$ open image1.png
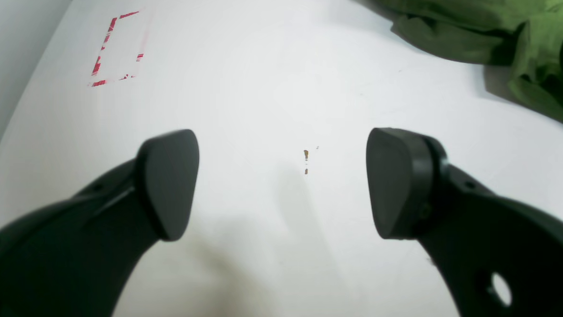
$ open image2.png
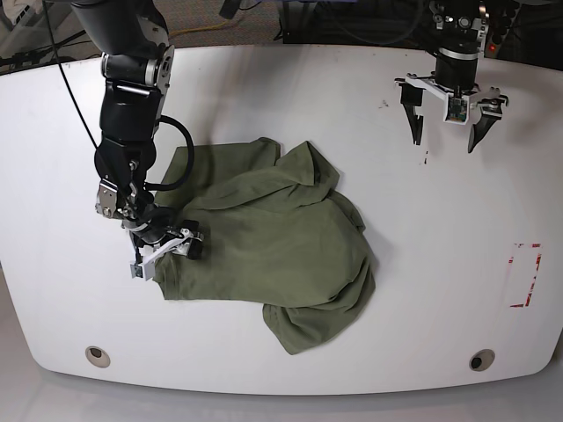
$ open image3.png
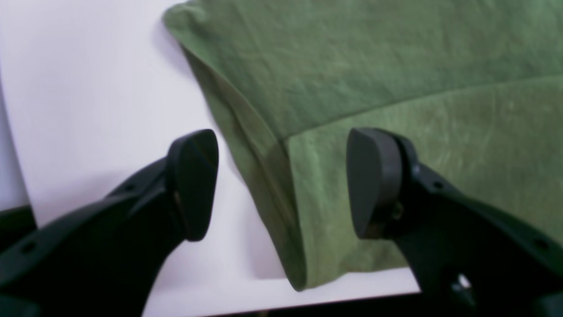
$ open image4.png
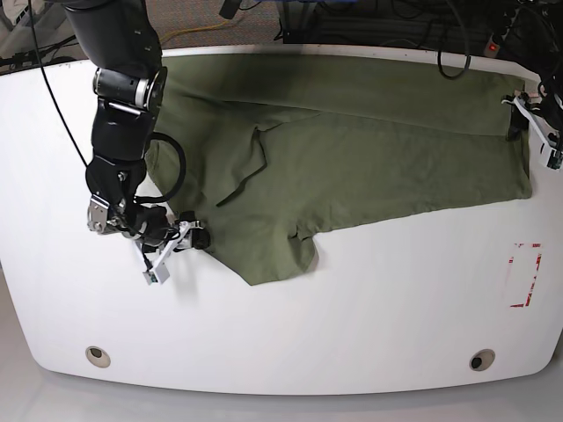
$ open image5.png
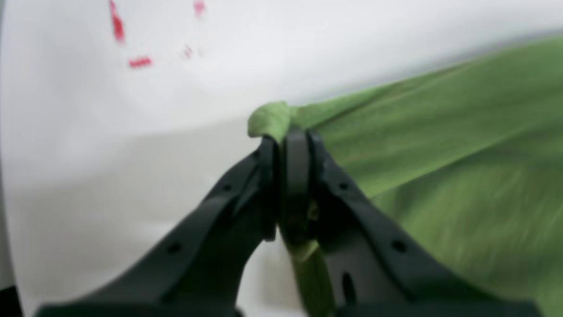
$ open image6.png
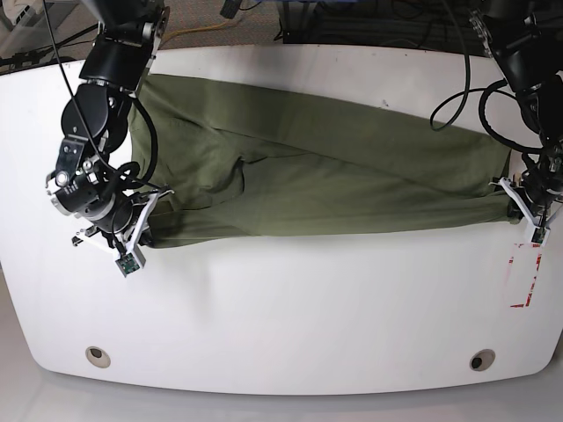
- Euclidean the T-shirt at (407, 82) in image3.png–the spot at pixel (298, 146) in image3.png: 9 centimetres
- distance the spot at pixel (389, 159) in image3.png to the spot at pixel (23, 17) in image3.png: 37 centimetres
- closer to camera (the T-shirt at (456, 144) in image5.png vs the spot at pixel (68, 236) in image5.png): the T-shirt at (456, 144) in image5.png
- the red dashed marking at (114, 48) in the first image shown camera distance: 44 centimetres
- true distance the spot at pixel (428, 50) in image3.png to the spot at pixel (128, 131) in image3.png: 26 centimetres
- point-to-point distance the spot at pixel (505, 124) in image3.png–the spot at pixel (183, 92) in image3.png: 24 centimetres
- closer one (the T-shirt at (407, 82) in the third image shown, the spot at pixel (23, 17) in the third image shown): the T-shirt at (407, 82) in the third image shown
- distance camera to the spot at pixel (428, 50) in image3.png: 18 centimetres
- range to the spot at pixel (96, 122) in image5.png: 24 centimetres
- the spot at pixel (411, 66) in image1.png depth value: 24 centimetres
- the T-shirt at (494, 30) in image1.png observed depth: 21 centimetres
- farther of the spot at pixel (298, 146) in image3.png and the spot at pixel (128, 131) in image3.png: the spot at pixel (128, 131) in image3.png
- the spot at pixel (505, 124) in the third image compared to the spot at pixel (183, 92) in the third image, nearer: the spot at pixel (505, 124) in the third image
